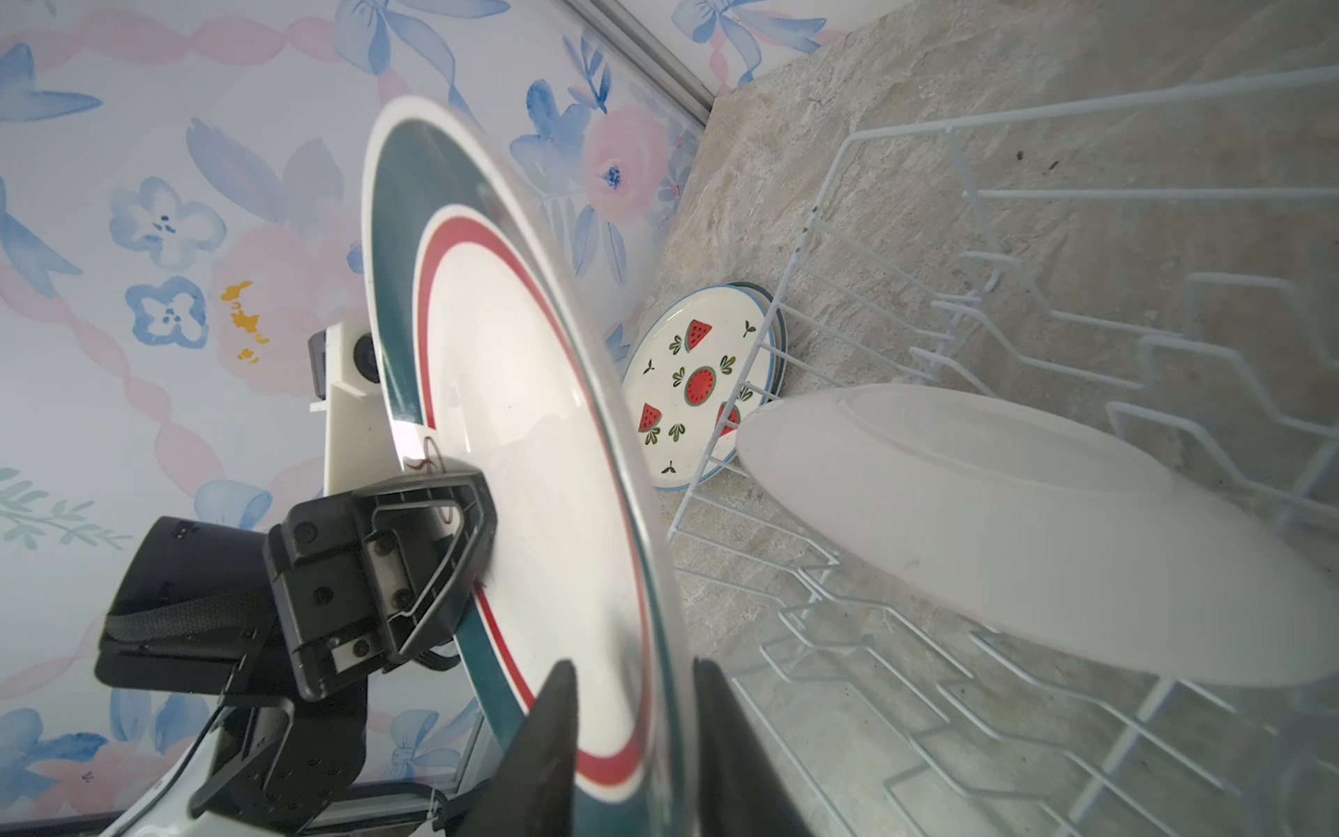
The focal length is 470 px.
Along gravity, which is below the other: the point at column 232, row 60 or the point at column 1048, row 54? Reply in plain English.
It's the point at column 1048, row 54.

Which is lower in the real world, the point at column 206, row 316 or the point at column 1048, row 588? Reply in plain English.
The point at column 1048, row 588 is lower.

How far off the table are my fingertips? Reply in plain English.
The tips are 0.263 m up.

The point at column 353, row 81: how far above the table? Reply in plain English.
Its height is 0.378 m.

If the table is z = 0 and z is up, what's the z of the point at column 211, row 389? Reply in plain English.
Its height is 0.407 m.

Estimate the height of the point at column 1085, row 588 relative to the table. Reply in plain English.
Its height is 0.153 m.

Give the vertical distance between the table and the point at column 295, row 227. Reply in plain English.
Its height is 0.385 m.

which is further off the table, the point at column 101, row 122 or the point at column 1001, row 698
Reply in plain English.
It's the point at column 101, row 122.

